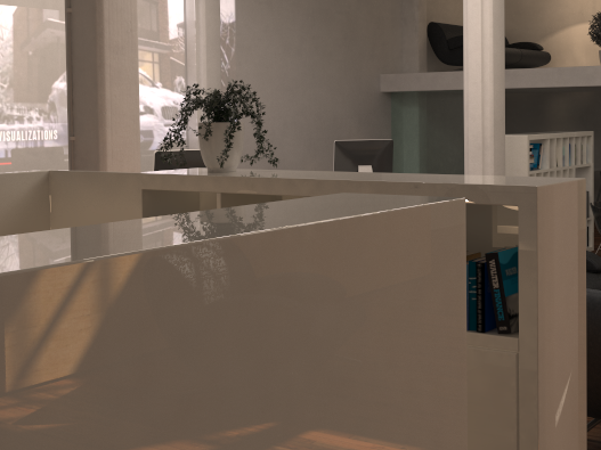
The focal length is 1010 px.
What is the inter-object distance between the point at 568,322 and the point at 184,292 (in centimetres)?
247

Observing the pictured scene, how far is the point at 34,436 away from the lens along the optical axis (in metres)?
2.14

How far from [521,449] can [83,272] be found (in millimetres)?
2627

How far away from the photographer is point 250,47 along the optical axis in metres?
16.5

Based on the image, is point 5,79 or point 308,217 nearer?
point 308,217

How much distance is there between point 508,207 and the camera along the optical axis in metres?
4.70

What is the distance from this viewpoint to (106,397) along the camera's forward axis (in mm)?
2294

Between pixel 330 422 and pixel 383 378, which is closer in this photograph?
pixel 330 422

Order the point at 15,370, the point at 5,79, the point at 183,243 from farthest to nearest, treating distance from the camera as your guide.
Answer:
1. the point at 5,79
2. the point at 183,243
3. the point at 15,370

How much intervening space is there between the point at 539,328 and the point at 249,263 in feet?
6.34

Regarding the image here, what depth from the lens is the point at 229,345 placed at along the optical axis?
262 centimetres

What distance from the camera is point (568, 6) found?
22231mm

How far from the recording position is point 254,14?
1659 centimetres

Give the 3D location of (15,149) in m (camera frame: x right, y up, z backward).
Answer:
(-3.63, 0.96, -12.98)

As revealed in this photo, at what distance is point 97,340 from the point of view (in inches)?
89.0

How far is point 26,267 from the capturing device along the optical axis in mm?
2123

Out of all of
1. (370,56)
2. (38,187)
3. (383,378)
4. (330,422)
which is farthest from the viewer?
(370,56)

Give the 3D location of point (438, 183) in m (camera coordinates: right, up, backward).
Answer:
(0.60, 0.18, -4.39)

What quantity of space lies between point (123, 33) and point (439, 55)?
1388 centimetres

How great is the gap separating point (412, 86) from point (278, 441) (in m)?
17.0

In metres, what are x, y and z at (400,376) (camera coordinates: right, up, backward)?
(0.33, -0.49, -3.31)

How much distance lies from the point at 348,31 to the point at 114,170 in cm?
1196

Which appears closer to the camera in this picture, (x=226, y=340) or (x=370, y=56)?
(x=226, y=340)
